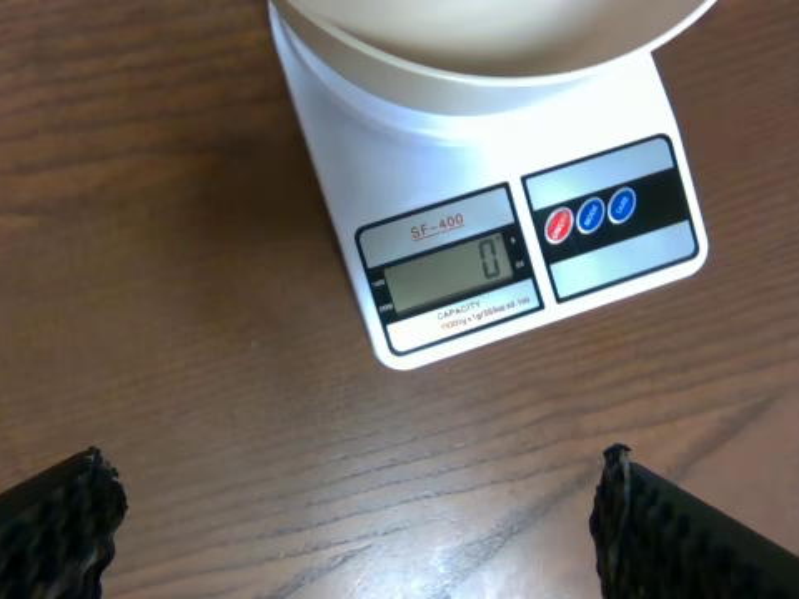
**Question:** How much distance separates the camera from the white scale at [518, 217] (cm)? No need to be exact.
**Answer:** It's roughly 22 centimetres from the lens.

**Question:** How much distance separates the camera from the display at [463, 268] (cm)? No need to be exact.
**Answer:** It's roughly 22 centimetres from the lens.

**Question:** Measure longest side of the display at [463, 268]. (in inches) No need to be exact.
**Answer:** Around 2 inches, longest side.

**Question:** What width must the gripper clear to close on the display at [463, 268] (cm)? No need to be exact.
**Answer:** roughly 2 centimetres

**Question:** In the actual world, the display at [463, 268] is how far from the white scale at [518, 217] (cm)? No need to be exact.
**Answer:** About 3 centimetres, straight-line.

